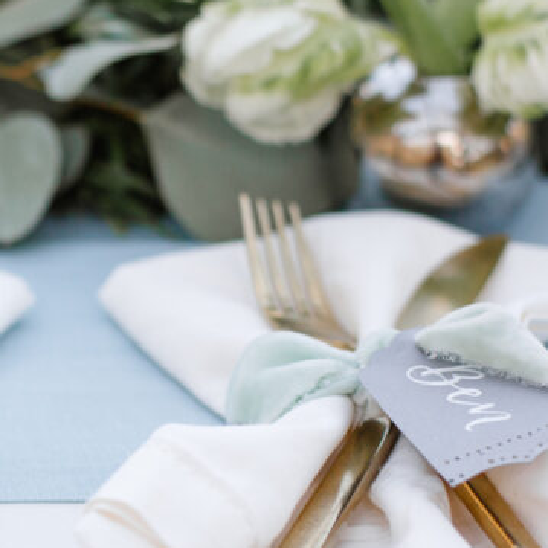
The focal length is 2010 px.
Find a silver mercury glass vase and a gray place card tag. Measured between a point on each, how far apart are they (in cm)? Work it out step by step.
Silver mercury glass vase: pixel (440, 148), depth ~ 86.9 cm
Gray place card tag: pixel (469, 412), depth ~ 68.0 cm
Gap across the image ~ 11.2 cm
Depth gap = 86.9 - 68.0 = 18.9 cm
Total distance = sqrt(gap across the image**2 + depth gap**2) = sqrt(11.2**2 + 18.9**2) = 22.0 cm
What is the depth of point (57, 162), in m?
0.925
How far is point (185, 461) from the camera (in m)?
0.653
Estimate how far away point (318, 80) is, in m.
0.854
